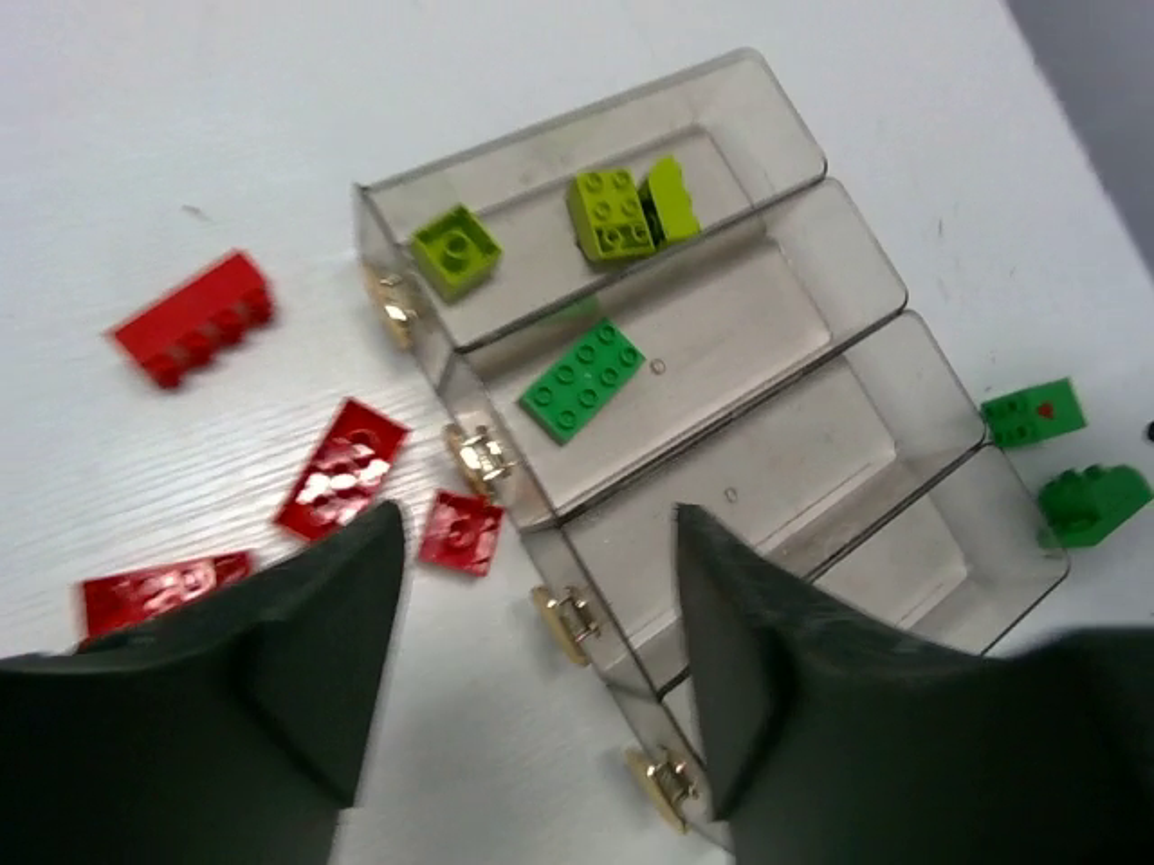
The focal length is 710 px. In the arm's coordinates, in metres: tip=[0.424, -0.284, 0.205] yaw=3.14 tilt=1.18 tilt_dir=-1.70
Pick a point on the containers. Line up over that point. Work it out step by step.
Containers: pixel (722, 145)
Going straight down, the gripper lands at: (429, 584)
Gap right in the picture ≈ 0.155 m
Gap up in the picture ≈ 0.258 m
Picture right, in the arm's axes = (cos(yaw), sin(yaw)) = (cos(3.14), sin(3.14)) = (-1.000, 0.002)
Picture up, in the arm's axes = (-sin(yaw), cos(yaw)) = (-0.002, -1.000)
Move = gap right * picture right + gap up * picture up = 0.155 * (-1.000, 0.002) + 0.258 * (-0.002, -1.000) = (-0.156, -0.258) m
Target = tip + move = (0.424, -0.284) + (-0.156, -0.258) = (0.268, -0.542) m
Distance to move = sqrt((-0.156)^2 + (-0.258)^2) = 0.301 m
Lined up to begin with (within 0.02 m)? 0.301 >= 0.02, so no
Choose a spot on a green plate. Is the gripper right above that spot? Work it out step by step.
Green plate: pixel (583, 379)
Going straight down, the gripper lands at: (429, 584)
Gap right in the picture ≈ 0.068 m
Gap up in the picture ≈ 0.101 m
Picture right, in the arm's axes = (cos(yaw), sin(yaw)) = (cos(3.14), sin(3.14)) = (-1.000, 0.002)
Picture up, in the arm's axes = (-sin(yaw), cos(yaw)) = (-0.002, -1.000)
Move = gap right * picture right + gap up * picture up = 0.068 * (-1.000, 0.002) + 0.101 * (-0.002, -1.000) = (-0.068, -0.101) m
Target = tip + move = (0.424, -0.284) + (-0.068, -0.101) = (0.356, -0.385) m
Distance to move = sqrt((-0.068)^2 + (-0.101)^2) = 0.122 m
Lined up (within 0.02 m)? 0.122 >= 0.02, so no
